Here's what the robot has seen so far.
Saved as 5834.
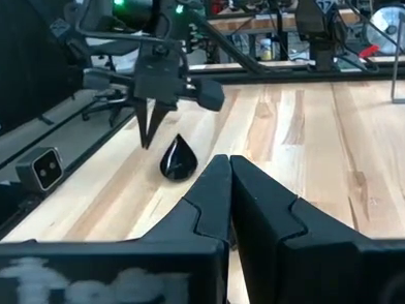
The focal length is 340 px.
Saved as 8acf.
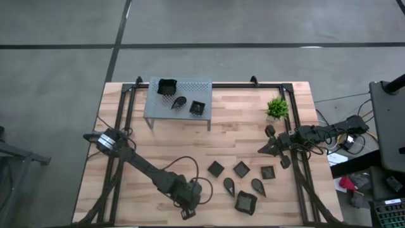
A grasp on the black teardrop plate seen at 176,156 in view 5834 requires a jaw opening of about 4.6cm.
